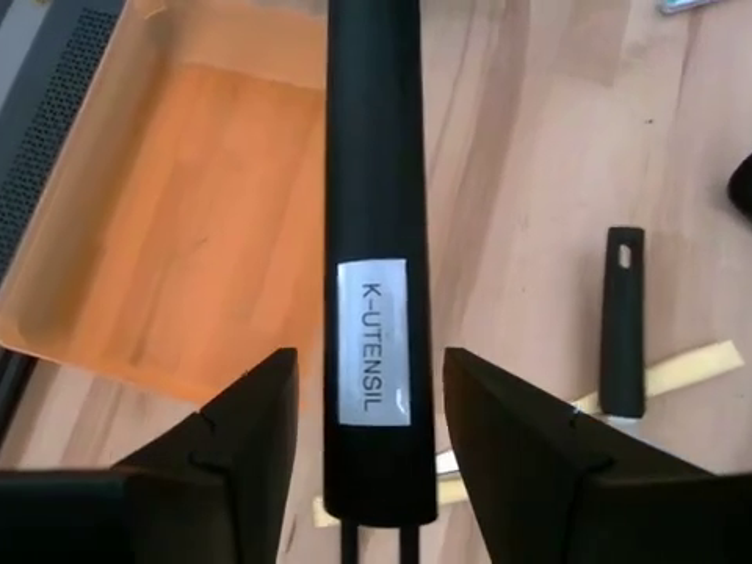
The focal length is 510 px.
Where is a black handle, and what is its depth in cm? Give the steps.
Position in the image: (379, 187)
Opposite edges: (325, 282), (428, 282)
Apparent size = 428 - 325 = 103 px
Real size ≈ 1.9 cm
Distance = focal length · real size / apparent size = 510 · 1.9 / 103 = 9.4 cm
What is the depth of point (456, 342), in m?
0.343
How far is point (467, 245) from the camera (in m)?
0.358
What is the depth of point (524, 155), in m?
0.372
